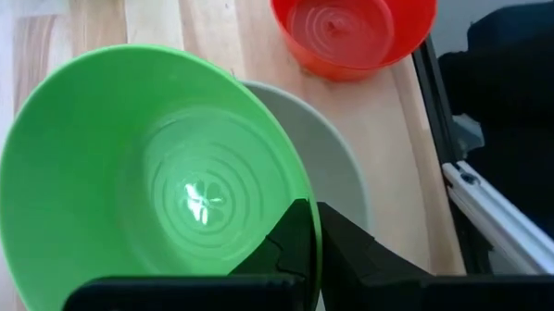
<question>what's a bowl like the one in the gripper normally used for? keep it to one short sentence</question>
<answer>it's normally used for holding or serving food.</answer>
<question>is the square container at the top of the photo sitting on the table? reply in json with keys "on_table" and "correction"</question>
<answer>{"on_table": true, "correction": "the container at the top is round, not square"}</answer>
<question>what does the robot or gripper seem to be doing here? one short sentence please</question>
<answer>it seems to be gripping a bowl by its rim, probably to move it or stack it.</answer>
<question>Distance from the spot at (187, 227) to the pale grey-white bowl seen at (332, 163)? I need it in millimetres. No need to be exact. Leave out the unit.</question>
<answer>88</answer>
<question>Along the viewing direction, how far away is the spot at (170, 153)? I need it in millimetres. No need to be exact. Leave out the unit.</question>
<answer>147</answer>
